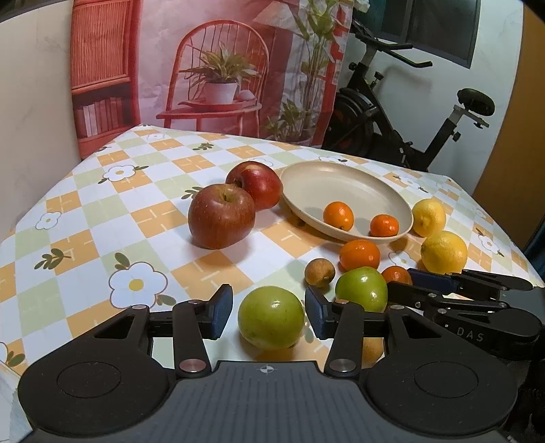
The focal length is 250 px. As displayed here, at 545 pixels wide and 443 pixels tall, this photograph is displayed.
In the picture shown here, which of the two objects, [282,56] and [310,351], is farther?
[282,56]

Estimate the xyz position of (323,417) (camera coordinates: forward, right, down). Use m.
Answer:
(0.042, 0.012, 0.039)

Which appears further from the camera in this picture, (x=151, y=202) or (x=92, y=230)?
(x=151, y=202)

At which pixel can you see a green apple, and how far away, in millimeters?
(271,322), 155 millimeters

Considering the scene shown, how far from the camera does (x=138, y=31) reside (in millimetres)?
509

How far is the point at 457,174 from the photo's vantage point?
1.192m

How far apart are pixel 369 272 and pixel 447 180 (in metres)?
0.608

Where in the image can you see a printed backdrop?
(211,65)

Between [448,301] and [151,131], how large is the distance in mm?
618

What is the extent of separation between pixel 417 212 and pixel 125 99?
2.673ft

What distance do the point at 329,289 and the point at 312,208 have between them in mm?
132

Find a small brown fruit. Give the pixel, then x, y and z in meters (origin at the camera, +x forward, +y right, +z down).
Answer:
(319, 272), at (0.223, 0.047, 0.037)

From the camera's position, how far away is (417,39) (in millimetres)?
1090

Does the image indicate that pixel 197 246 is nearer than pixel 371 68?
Yes

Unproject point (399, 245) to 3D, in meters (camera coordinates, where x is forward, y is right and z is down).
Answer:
(0.305, 0.174, 0.020)

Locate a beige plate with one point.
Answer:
[341,181]

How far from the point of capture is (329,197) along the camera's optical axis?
1.206 ft

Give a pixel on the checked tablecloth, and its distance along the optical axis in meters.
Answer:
(102, 218), 0.265 meters

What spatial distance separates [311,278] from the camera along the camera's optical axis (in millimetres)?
225

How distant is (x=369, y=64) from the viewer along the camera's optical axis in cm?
111.1

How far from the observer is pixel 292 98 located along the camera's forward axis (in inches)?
43.06

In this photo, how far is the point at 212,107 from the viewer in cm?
86.6

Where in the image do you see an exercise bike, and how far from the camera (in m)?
[381, 120], 1.207 m
